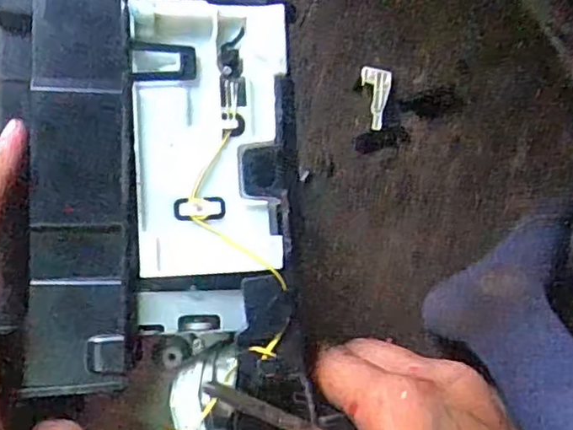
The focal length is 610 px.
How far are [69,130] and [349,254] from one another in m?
0.506

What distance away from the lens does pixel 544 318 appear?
590 mm

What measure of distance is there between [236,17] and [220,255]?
0.298 feet

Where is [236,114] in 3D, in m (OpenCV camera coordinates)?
(-0.019, -0.038, 0.230)

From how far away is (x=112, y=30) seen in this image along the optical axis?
224 mm

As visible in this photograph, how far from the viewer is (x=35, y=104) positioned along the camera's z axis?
0.218m

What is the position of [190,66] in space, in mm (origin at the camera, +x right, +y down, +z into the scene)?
(-36, -56, 228)

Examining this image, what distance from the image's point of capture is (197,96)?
0.229m

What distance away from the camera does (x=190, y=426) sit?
23.3cm

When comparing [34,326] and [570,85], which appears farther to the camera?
[570,85]

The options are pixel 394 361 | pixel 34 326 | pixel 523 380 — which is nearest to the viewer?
pixel 34 326

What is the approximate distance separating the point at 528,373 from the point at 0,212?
488mm

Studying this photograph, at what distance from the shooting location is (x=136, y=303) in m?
0.225

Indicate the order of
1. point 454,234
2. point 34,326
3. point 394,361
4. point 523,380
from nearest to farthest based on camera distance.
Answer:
point 34,326, point 394,361, point 523,380, point 454,234

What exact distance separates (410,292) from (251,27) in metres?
0.522

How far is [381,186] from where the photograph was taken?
72.0cm

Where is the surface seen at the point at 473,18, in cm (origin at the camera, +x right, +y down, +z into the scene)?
(22.7, -23.8, 74.5)

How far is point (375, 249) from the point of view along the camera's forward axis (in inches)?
27.92

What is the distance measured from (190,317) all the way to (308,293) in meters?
0.454

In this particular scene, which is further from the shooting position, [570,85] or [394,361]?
[570,85]

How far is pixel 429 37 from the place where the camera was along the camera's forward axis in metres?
0.736

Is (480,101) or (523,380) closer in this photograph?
(523,380)
